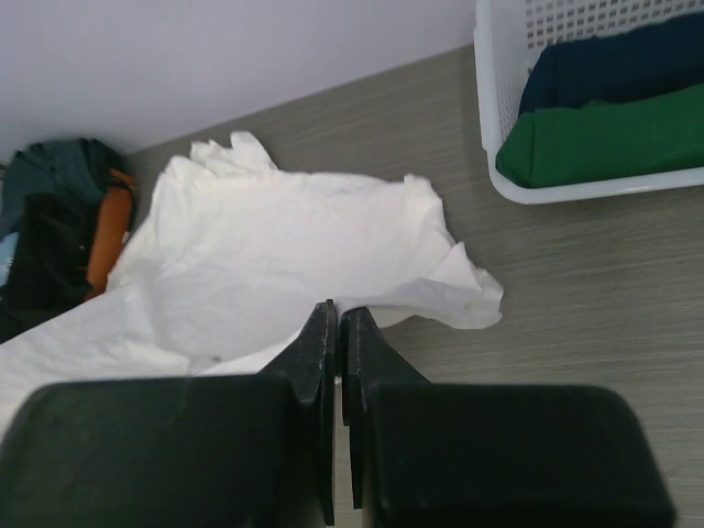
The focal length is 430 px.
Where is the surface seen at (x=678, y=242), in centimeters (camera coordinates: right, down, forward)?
(31.6, -2.0, 41.5)

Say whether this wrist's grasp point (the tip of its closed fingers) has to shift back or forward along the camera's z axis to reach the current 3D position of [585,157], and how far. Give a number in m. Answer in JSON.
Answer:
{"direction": "forward", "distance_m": 0.220}

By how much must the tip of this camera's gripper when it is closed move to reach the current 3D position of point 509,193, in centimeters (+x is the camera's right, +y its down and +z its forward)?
(14.3, -8.1, 23.6)

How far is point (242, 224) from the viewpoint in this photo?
24.40 inches

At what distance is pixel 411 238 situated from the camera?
517mm

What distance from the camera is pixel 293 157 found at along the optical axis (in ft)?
2.036

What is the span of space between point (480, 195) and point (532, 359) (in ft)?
0.628

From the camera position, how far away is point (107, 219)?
2.267 ft

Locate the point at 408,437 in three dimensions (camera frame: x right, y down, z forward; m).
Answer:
(0.004, 0.013, 0.032)

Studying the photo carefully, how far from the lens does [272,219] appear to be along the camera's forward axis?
0.601 meters

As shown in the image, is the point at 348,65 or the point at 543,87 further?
the point at 348,65

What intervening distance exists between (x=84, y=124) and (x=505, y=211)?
2.175ft

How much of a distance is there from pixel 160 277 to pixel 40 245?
0.173 meters

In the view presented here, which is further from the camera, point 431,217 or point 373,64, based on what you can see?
point 373,64

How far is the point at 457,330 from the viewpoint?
1.548 ft

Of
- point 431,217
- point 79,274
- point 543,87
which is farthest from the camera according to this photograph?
point 79,274

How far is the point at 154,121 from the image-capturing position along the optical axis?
68.8cm

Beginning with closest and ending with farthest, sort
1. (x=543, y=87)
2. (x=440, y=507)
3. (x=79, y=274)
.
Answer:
(x=440, y=507) → (x=543, y=87) → (x=79, y=274)

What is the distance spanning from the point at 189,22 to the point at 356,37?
0.667 feet

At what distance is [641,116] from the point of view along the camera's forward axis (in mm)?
358

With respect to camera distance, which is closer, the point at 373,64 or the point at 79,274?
the point at 373,64

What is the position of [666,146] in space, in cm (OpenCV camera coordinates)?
(25.4, -9.5, 34.7)

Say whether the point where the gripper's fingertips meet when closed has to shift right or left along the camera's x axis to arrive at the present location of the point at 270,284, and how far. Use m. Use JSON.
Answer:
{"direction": "left", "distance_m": 0.109}

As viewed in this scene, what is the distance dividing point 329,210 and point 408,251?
0.124m

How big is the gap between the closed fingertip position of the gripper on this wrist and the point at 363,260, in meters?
0.385

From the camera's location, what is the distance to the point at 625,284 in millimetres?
422

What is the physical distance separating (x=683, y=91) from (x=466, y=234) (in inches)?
9.02
